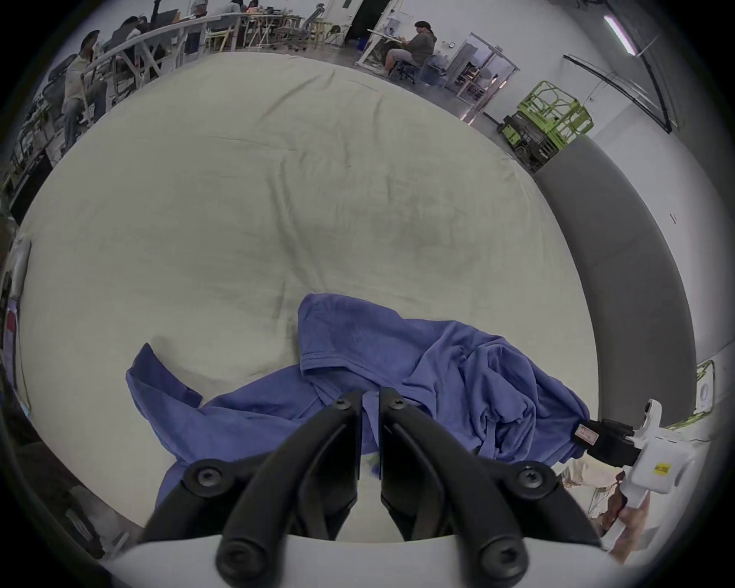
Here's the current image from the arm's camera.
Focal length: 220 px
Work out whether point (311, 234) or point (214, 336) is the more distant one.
point (311, 234)
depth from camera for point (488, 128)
about 364.3 centimetres
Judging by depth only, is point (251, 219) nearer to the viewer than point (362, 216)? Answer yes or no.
yes
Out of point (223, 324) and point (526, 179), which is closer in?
point (223, 324)
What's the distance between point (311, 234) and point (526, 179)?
about 123.7 centimetres
